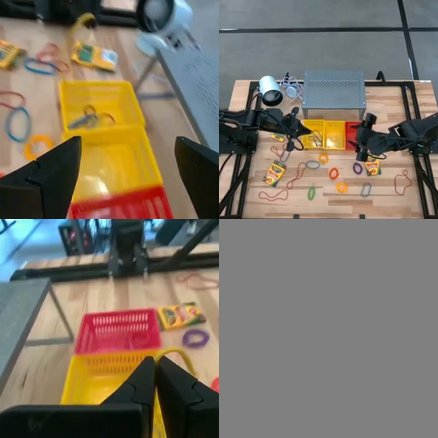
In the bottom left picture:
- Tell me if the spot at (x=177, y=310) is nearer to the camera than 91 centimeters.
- Yep.
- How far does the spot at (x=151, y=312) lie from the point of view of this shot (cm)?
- 40.6 centimeters.
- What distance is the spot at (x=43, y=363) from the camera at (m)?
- 0.428 meters.
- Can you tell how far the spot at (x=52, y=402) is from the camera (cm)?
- 35.9 centimeters.
